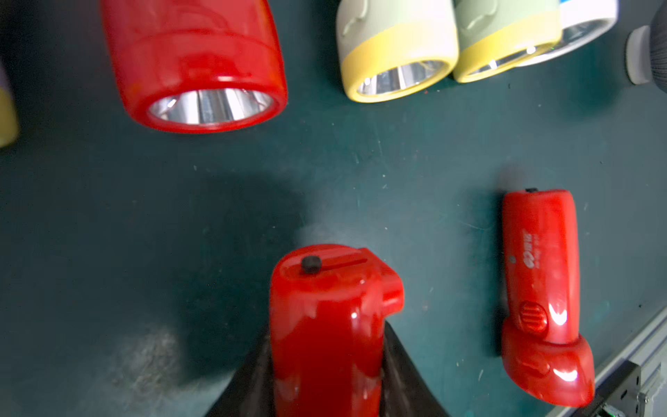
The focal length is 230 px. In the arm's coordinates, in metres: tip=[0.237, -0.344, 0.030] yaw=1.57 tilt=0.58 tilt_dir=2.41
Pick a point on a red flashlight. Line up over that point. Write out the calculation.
Red flashlight: at (198, 58)
Spot straight below the gripper: (330, 333)
Gap right in the picture ≈ -0.042 m
Gap up in the picture ≈ 0.083 m
Picture right, in the arm's axes = (cos(yaw), sin(yaw)) = (cos(1.57), sin(1.57)) = (0.001, 1.000)
Picture up, in the arm's axes = (-sin(yaw), cos(yaw)) = (-1.000, 0.001)
Move = gap right × picture right + gap up × picture up = -0.042 × (0.001, 1.000) + 0.083 × (-1.000, 0.001) = (-0.083, -0.042) m
New position = tip + move = (0.237, -0.344) + (-0.083, -0.042) = (0.154, -0.386) m
Length of the move = √((-0.083)² + (-0.042)²) = 0.093 m
Lined up before moving (within 0.02 m)? 0.093 ≥ 0.02, so no
